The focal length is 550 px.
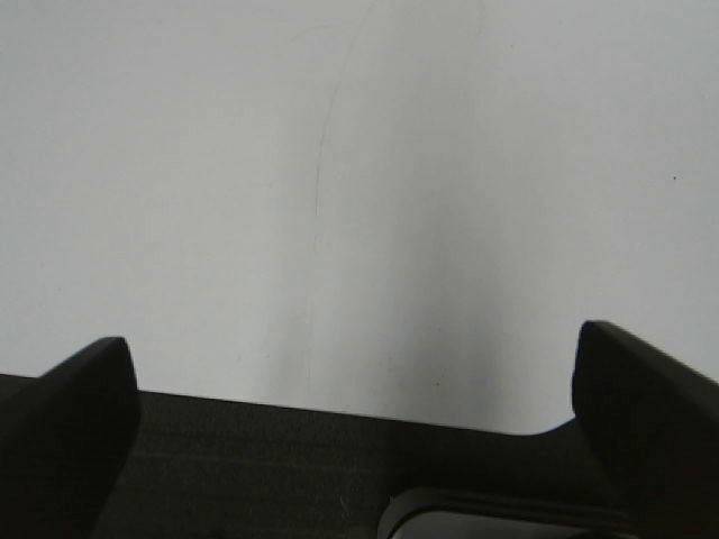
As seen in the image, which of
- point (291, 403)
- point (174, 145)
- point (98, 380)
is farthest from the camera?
point (174, 145)

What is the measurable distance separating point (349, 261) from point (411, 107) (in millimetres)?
104

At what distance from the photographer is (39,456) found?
87mm

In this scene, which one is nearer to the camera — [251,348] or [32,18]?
[251,348]

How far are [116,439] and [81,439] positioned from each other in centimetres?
1.3

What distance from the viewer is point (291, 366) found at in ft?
1.033

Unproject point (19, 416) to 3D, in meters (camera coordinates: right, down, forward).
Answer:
(-0.052, 0.026, 0.087)

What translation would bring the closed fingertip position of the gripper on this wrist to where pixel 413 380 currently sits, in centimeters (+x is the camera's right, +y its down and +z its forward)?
(3.2, 4.5, 19.4)

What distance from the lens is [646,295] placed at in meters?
0.326

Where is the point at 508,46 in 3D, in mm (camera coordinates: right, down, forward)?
(95, -125, 353)

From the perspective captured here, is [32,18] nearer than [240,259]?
No

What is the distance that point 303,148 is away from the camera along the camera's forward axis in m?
0.339

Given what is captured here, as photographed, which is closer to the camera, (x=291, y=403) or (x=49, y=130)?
(x=291, y=403)

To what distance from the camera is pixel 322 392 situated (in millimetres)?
313

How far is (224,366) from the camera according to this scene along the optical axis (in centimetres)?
31.4

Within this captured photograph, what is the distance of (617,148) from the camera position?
0.342 m

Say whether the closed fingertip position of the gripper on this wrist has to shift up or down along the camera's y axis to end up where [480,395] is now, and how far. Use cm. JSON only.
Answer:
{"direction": "down", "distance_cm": 5.3}

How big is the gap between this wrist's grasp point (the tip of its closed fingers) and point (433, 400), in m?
0.205

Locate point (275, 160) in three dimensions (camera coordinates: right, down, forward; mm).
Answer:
(-50, -52, 338)

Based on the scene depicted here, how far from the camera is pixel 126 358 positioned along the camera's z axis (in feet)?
0.386

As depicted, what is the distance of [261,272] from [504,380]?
153 millimetres

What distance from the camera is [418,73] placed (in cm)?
34.9

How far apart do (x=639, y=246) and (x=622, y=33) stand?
137 mm

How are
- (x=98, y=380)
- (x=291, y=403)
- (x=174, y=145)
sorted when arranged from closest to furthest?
(x=98, y=380), (x=291, y=403), (x=174, y=145)

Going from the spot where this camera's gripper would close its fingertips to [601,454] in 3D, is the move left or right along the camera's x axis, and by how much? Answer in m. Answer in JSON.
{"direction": "right", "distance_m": 0.049}

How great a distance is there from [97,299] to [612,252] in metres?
0.302

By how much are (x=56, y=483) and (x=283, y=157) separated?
263 mm
